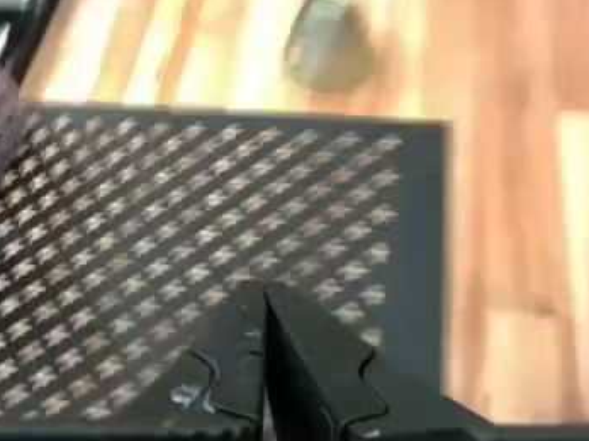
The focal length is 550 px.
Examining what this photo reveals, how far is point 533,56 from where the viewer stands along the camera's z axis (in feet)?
1.29

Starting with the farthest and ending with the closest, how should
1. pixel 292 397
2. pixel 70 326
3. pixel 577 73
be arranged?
pixel 577 73 > pixel 70 326 > pixel 292 397

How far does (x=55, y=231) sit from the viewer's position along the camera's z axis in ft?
0.65

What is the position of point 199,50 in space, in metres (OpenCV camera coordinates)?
(-0.074, -0.131, 0.417)

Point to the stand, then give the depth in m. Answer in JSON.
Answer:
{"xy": [328, 31], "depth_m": 0.402}

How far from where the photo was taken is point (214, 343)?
77 mm

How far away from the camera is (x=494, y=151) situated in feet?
1.18

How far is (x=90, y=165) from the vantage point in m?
0.21

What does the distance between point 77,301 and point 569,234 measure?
0.898 feet

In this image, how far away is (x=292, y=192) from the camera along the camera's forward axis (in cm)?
20.0

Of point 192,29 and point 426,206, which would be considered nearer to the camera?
point 426,206

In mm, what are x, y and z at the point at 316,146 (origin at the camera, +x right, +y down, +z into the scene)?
(7, -28, 209)

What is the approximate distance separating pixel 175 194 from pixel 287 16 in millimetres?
270

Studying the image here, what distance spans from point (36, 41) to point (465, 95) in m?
0.33

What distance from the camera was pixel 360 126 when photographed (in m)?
0.21

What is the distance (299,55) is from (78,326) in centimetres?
28.3

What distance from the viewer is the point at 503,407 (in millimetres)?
292

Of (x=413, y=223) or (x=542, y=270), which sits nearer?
(x=413, y=223)
